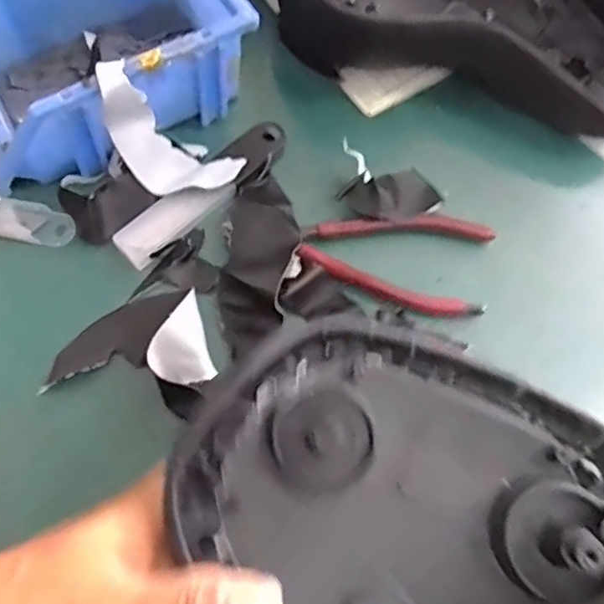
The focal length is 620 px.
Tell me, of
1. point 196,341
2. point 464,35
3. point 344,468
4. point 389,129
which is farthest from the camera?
point 389,129

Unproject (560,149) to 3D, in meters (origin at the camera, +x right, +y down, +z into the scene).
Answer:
(0.167, -0.103, 0.430)

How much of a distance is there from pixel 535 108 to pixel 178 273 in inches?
10.01

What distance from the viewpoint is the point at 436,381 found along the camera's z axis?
0.882 ft

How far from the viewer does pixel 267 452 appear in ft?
0.813

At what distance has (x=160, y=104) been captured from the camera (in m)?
0.367

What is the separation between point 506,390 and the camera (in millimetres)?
265

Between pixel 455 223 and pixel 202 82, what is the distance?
176 mm

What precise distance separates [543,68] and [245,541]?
323 mm

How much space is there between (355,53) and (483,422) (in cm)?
26.6

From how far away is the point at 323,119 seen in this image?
41.8 centimetres

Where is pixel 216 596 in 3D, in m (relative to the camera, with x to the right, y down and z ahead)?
(-0.029, 0.094, 0.209)

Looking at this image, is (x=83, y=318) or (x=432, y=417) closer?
(x=432, y=417)

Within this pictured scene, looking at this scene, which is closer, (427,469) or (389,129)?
(427,469)

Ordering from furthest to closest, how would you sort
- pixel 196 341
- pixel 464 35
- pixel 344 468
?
pixel 464 35 → pixel 196 341 → pixel 344 468

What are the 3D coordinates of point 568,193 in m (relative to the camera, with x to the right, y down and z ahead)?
(0.169, -0.073, 0.426)

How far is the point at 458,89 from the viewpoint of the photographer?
0.431 metres

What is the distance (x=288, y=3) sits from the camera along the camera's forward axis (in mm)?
419

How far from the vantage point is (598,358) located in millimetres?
390

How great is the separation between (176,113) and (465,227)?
0.635ft

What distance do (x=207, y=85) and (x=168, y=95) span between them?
25 millimetres

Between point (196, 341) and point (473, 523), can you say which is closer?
point (473, 523)

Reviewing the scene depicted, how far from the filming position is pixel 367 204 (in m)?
0.378
